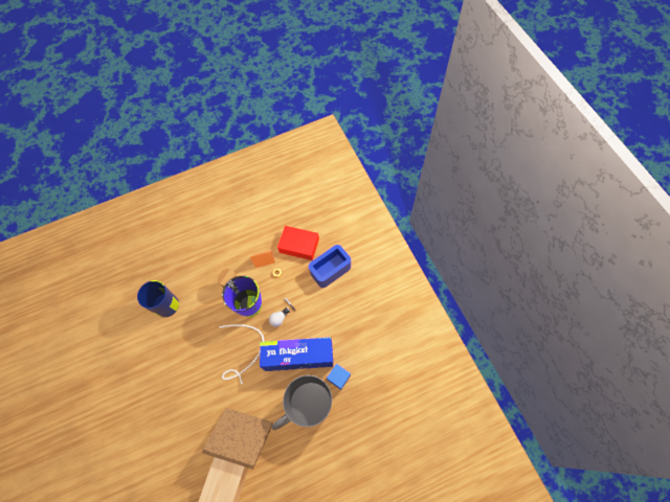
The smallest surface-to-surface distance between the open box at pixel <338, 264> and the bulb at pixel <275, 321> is 7.5 centimeters.
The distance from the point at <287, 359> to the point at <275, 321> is 8.5 centimeters.
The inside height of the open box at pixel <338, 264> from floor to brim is 3.2 centimeters.
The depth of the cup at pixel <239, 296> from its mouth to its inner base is 8.2 centimeters.
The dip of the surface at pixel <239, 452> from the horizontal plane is 35°.
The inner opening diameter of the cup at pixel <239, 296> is 6.3 centimeters.
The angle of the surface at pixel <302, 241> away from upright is 90°.
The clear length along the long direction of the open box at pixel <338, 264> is 6.0 centimeters.
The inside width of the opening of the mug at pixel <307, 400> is 7.9 centimeters.
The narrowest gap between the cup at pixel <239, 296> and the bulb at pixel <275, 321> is 2.3 centimeters.
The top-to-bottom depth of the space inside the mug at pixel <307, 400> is 6.0 centimeters.
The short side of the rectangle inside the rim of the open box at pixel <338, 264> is 3.0 centimeters.
